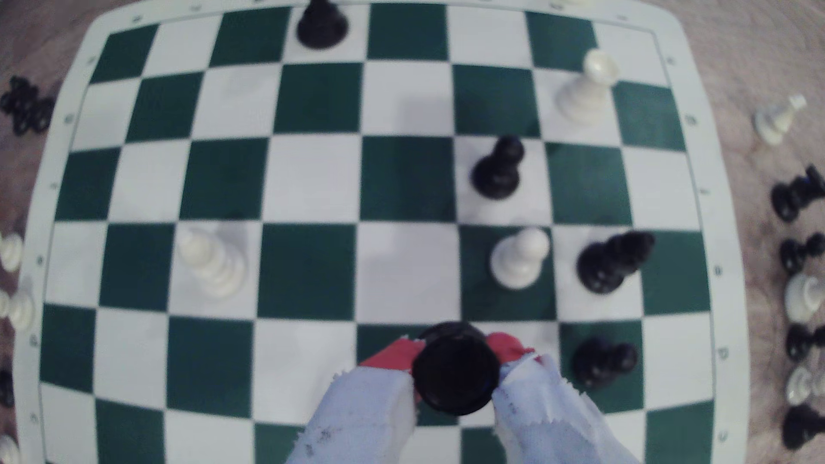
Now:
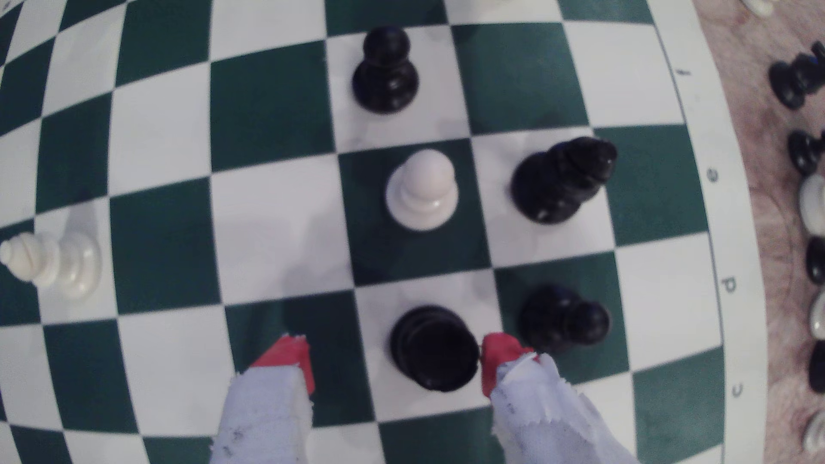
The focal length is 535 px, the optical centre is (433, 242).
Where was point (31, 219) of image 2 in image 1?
[172, 224]
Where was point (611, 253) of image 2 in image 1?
[640, 320]
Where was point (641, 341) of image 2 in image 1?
[655, 385]
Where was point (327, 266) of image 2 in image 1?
[442, 305]
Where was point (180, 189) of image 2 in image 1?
[330, 229]
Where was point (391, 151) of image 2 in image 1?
[496, 228]
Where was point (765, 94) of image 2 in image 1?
[766, 209]
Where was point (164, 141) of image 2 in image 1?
[318, 189]
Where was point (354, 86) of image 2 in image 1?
[473, 176]
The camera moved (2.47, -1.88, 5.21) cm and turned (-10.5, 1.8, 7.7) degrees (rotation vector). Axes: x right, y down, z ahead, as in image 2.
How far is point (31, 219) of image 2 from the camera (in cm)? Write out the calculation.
Same point in image 1: (172, 224)
Lens distortion: too large to triangulate
Estimated depth ≈ 12.6 cm
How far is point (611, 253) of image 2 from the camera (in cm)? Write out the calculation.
Same point in image 1: (640, 320)
Lens distortion: too large to triangulate
Estimated depth ≈ 14.2 cm
